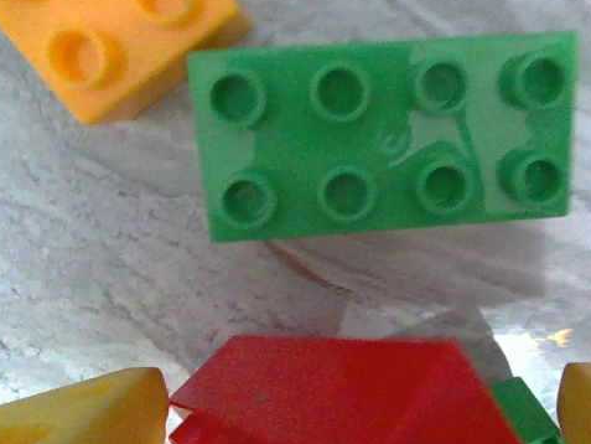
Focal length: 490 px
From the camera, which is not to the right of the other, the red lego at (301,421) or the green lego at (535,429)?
The red lego.
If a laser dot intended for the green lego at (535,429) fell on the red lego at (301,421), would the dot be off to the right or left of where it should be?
Left.
